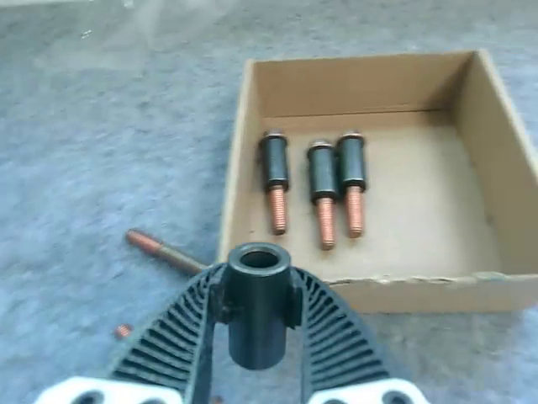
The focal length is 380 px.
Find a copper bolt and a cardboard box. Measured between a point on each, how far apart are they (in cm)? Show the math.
Copper bolt: pixel (324, 204), depth: about 22.5 cm
Cardboard box: pixel (449, 241), depth: about 21.8 cm
Gap across the image: about 7.4 cm
Depth gap = 22.5 - 21.8 = 0.7 cm
Total distance = sqrt(gap across the image^2 + depth gap^2) = sqrt(7.4^2 + 0.7^2) = 7.4 cm
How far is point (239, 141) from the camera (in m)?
0.205
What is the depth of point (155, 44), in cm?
35.6
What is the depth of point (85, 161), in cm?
27.7
